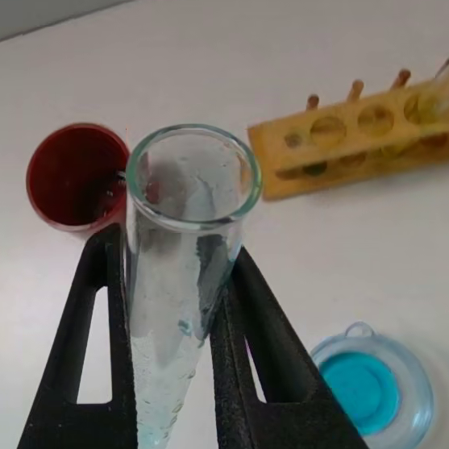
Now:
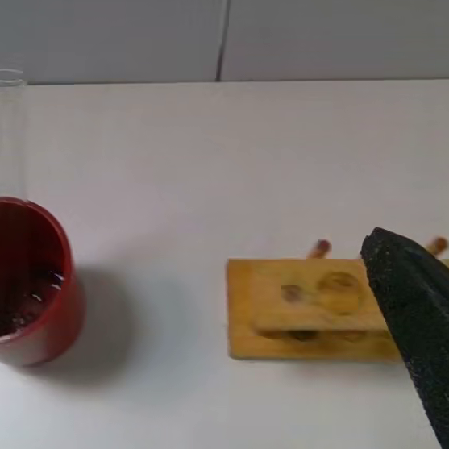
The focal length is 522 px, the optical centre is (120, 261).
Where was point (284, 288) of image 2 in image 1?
[286, 139]
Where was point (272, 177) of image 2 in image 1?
[273, 49]
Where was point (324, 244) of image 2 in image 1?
[314, 98]
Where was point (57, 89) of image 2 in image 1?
[80, 20]
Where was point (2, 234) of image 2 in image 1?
[76, 152]
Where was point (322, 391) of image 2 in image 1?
[338, 209]
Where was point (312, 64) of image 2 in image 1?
out of view
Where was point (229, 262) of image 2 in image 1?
[248, 130]
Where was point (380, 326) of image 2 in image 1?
[363, 149]
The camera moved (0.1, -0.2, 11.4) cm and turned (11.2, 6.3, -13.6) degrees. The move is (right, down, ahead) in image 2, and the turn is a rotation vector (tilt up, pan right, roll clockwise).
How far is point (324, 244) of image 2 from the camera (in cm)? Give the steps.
Same point in image 1: (314, 98)
Lens distortion: small
Corrected for the turn = (314, 98) rotated by (-11.2, -6.3, 13.6) degrees = (265, 247)
Parallax in x = 265 − 324 = -59 px
Pixels from centre = 265 − 120 = 145 px
Depth = (focal length × move right − pixels from centre × move ahead) ÷ parallax = (522 × 0.1 − 145 × 11.4) ÷ (-59) = (52.2 − 1653) ÷ (-59) = -1600.8 ÷ (-59) = 27.1 cm
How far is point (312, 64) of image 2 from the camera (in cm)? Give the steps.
Same point in image 1: out of view, so can't triangulate
Depth by eye ≈ 39.6 cm
